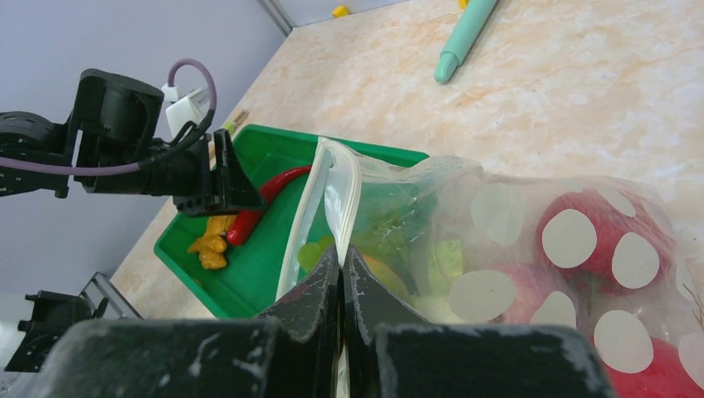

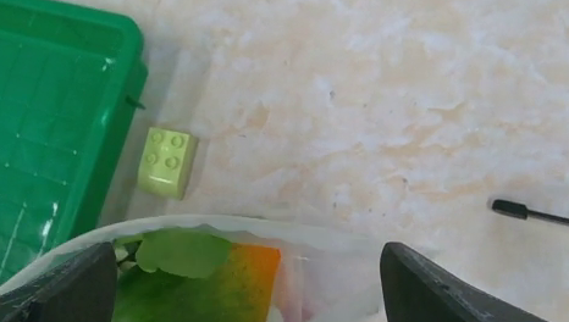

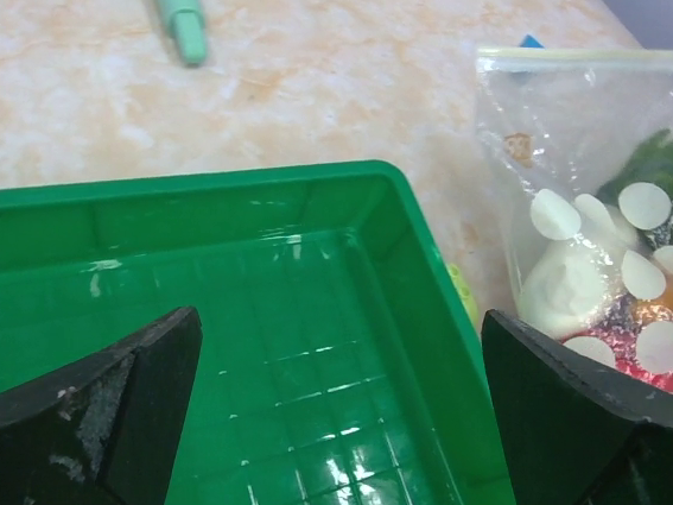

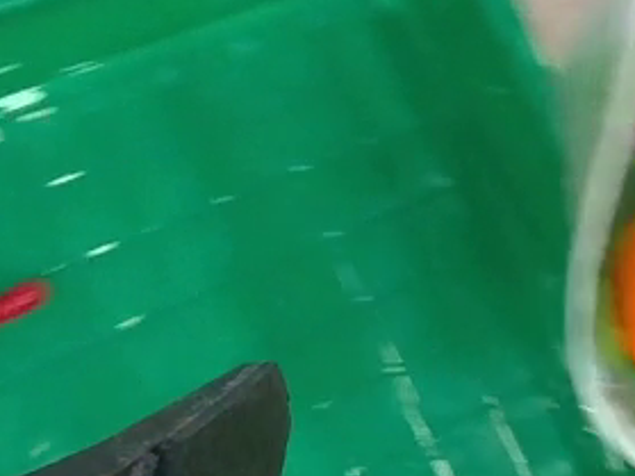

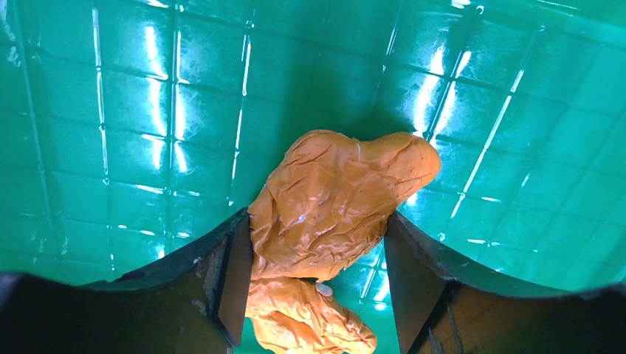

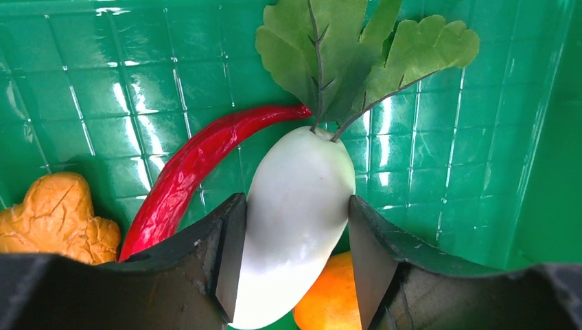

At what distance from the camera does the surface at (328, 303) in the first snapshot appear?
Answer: Approx. 89mm
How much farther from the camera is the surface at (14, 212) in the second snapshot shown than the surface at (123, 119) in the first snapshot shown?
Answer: 79mm
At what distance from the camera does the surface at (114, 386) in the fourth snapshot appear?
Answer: Approx. 339mm
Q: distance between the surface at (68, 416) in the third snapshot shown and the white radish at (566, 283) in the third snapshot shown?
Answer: Approx. 273mm
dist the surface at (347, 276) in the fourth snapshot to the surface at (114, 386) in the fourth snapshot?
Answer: Approx. 82mm
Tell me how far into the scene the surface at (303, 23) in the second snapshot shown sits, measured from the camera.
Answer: Approx. 415mm
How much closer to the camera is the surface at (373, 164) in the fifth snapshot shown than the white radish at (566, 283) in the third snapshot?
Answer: 169mm
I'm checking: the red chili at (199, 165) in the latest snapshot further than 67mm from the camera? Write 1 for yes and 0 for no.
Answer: 1
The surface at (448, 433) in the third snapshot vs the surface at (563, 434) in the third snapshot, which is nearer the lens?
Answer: The surface at (563, 434) in the third snapshot
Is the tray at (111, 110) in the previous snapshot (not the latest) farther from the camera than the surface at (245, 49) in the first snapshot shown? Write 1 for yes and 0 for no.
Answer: 0
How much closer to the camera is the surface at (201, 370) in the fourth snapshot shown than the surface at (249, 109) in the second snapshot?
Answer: 63mm
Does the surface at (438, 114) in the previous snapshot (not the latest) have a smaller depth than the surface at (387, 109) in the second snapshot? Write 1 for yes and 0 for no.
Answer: 1
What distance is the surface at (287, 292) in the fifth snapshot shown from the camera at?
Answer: Approx. 143mm
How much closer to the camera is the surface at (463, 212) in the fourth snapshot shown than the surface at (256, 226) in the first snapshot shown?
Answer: 172mm
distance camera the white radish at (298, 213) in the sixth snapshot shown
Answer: Approx. 134mm
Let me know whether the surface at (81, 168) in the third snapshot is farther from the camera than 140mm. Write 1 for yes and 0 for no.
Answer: 1
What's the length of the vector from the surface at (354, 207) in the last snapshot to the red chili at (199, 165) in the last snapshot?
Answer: Approx. 83mm
